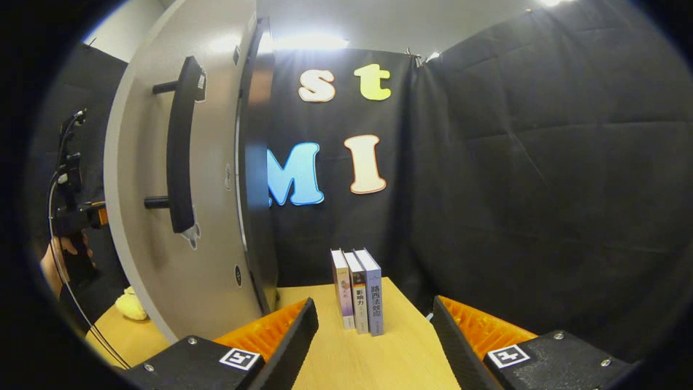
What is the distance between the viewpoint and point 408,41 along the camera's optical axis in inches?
77.96

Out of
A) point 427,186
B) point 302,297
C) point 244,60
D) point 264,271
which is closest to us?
point 244,60

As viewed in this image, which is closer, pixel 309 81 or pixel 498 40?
pixel 498 40

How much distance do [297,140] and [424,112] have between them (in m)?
0.619

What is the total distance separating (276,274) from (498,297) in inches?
31.20

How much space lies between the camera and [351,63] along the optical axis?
1.099 m

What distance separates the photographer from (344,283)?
0.548 m

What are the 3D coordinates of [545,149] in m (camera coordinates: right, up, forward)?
(0.599, 0.162, 0.507)

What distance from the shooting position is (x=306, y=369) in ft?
1.325

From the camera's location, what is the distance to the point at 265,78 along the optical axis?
0.588 m

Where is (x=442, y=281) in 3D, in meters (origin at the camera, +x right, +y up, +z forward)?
(0.400, -0.419, 0.868)

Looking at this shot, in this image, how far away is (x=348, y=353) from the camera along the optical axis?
469 millimetres

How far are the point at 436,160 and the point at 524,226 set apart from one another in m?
0.498

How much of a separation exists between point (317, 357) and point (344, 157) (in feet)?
2.886

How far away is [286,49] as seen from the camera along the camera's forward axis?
1.063 meters

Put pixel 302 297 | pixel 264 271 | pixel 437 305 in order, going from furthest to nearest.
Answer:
pixel 302 297
pixel 264 271
pixel 437 305

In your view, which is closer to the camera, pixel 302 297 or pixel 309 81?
pixel 302 297

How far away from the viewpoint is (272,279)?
0.639 metres

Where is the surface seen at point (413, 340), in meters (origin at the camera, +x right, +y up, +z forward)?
(0.168, -0.445, 0.494)

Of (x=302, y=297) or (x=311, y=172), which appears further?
(x=311, y=172)

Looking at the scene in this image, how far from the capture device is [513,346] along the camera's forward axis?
2.27 inches

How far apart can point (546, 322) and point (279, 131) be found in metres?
1.360

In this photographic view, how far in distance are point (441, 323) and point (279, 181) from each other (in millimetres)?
946
